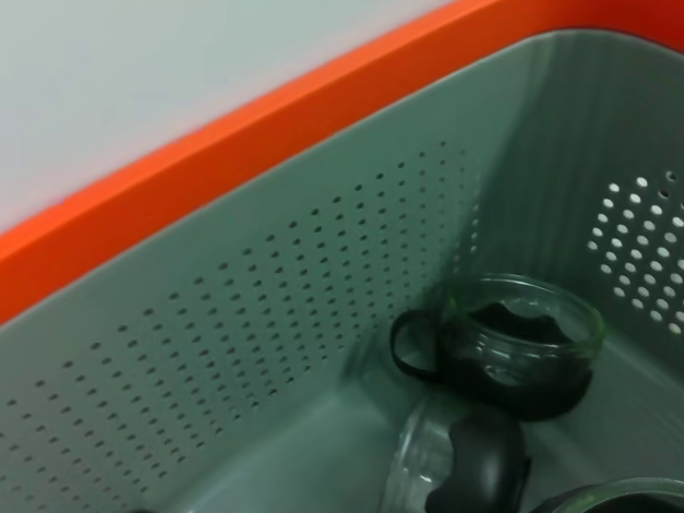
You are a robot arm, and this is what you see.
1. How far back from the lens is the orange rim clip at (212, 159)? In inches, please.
Roughly 8.0 inches
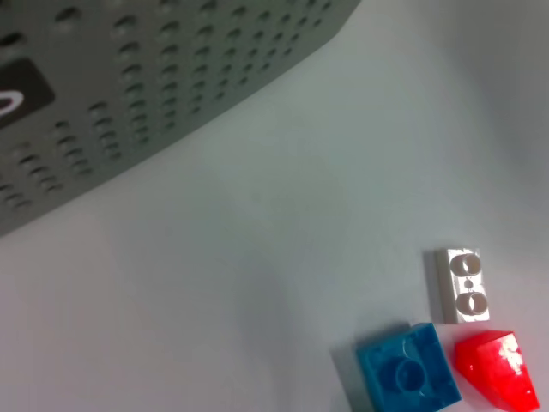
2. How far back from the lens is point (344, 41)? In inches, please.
Roughly 9.2 inches
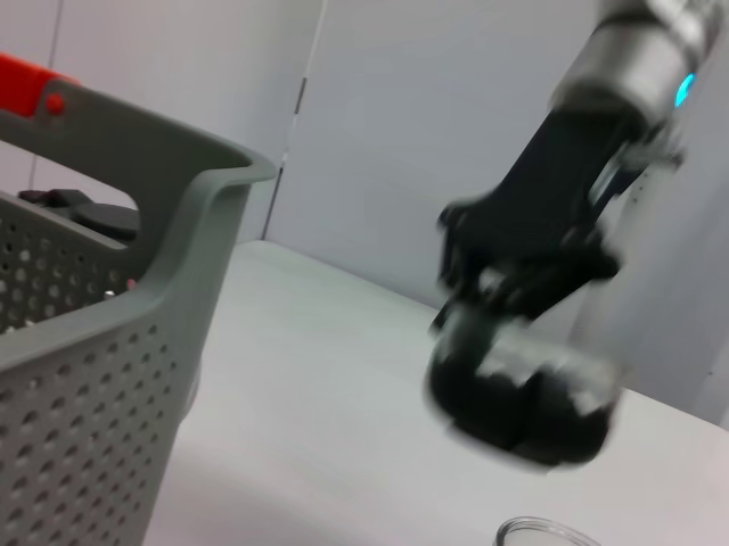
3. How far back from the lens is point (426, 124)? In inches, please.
Roughly 30.9 inches
